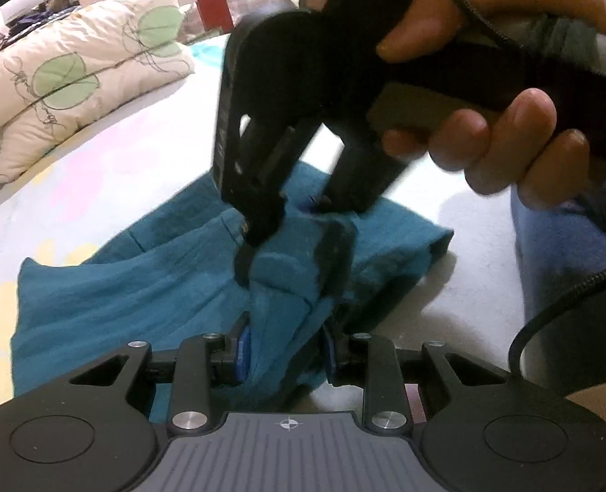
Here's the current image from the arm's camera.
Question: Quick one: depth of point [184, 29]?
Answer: The camera is 1.026 m from point [184, 29].

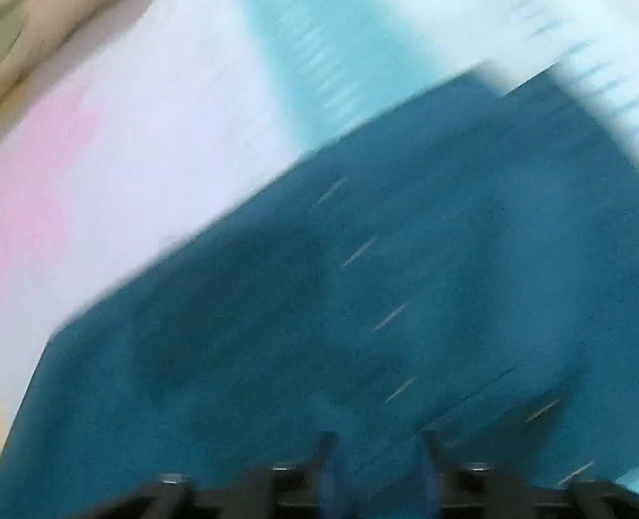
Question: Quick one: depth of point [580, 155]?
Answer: The camera is 0.238 m from point [580, 155].

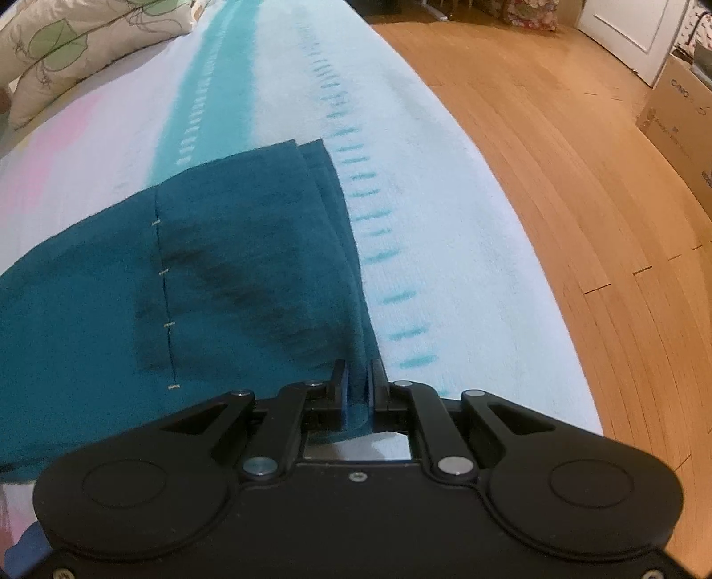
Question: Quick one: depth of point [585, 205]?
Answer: The camera is 1.241 m from point [585, 205].

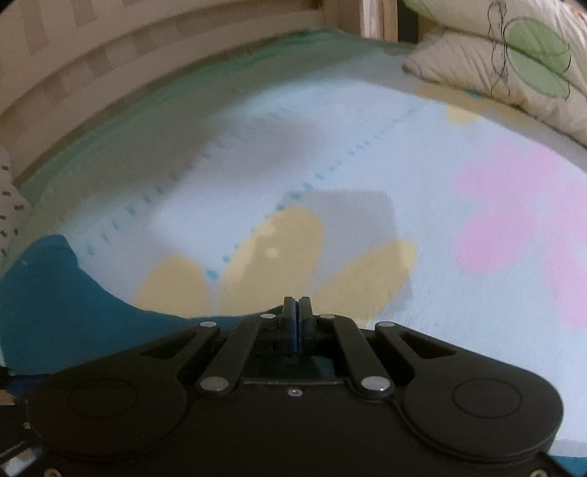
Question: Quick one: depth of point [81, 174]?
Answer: The camera is 0.378 m from point [81, 174].

